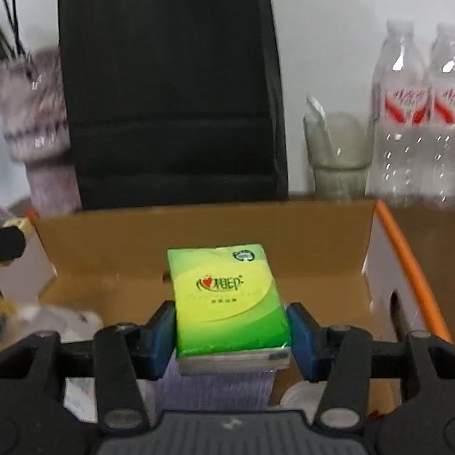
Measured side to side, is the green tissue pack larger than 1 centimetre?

Yes

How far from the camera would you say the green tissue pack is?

Close to 11.9 centimetres.

